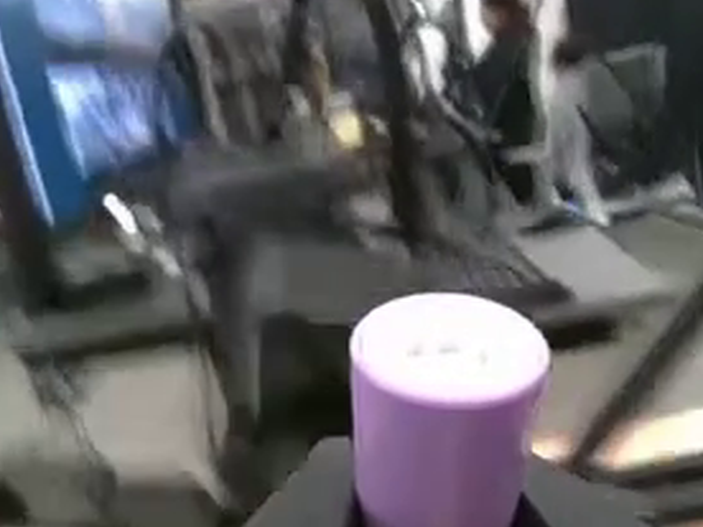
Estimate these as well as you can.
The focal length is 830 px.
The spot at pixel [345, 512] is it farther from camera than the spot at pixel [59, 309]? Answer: No.
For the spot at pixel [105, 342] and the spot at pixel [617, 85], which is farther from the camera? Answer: The spot at pixel [617, 85].
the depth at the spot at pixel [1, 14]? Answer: 0.938 metres.
